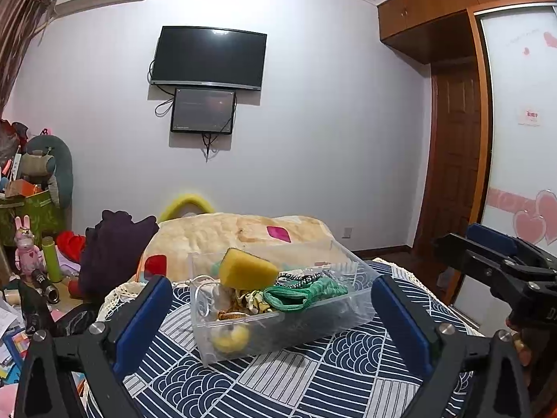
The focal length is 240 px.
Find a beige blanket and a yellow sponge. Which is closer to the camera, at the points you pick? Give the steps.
Beige blanket: at (201, 233), depth ≈ 79.7 cm
Yellow sponge: at (243, 271), depth ≈ 25.7 cm
Compare the depths: 25.7 < 79.7
Closer: yellow sponge
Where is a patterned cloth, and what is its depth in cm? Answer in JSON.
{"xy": [323, 402], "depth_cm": 19.1}
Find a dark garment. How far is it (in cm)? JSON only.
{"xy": [116, 244], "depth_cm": 64.7}
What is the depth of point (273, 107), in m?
1.573
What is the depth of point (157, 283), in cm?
9.8
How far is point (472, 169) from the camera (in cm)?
152.8
